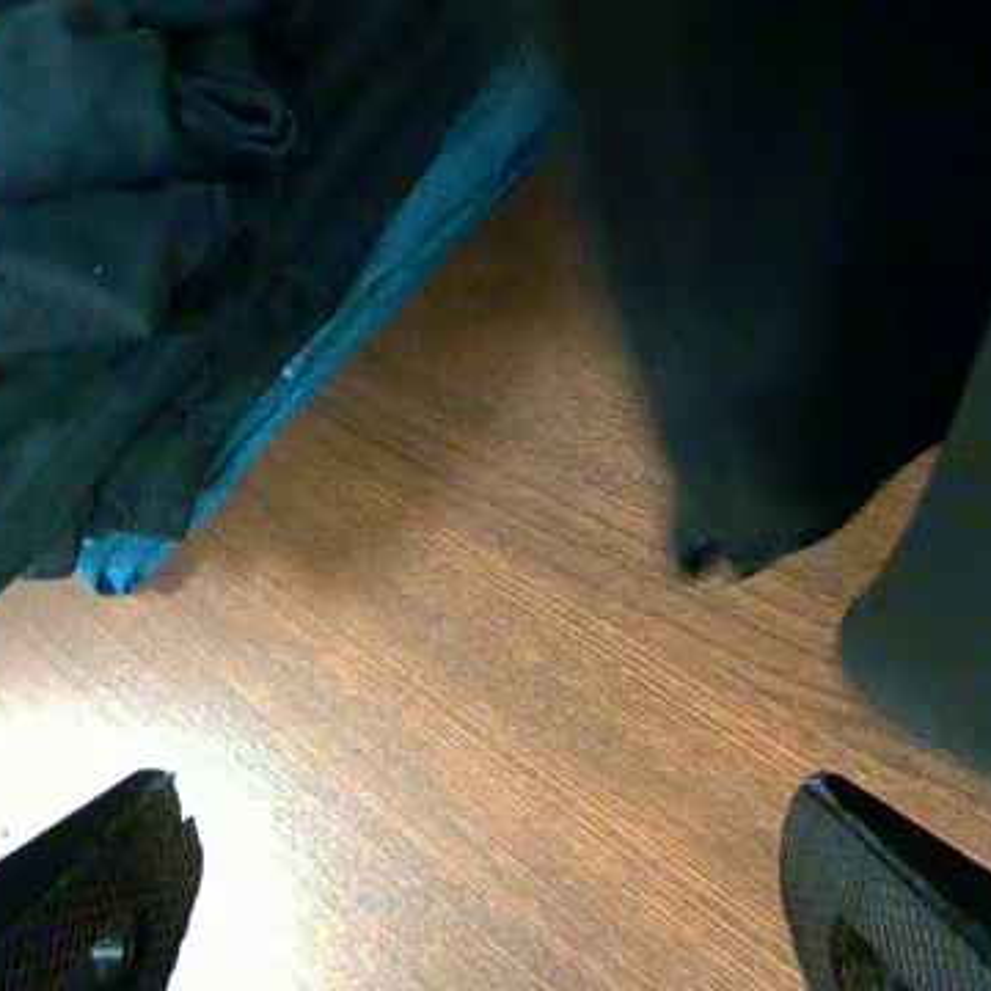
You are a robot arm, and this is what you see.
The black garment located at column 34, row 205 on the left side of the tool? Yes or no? yes
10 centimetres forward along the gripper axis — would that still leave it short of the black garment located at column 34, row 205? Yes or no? yes
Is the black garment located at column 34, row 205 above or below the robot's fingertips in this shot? above
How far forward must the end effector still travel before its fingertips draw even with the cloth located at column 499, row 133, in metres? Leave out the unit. 0.308
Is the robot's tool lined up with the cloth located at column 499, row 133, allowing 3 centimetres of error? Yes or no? no
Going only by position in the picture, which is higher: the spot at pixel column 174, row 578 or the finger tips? the spot at pixel column 174, row 578
